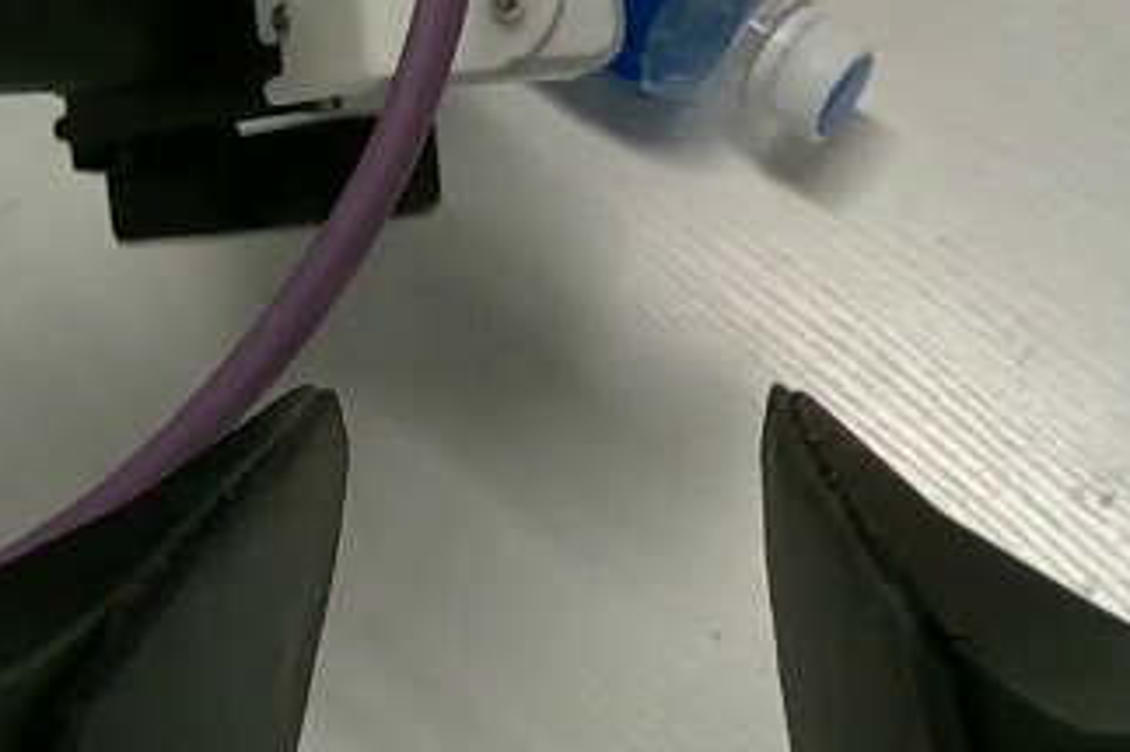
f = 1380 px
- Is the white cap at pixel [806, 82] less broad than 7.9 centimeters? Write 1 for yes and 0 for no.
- 1
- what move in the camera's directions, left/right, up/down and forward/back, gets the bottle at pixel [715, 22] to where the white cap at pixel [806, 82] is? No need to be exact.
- right by 2 centimeters; down by 2 centimeters; back by 1 centimeter
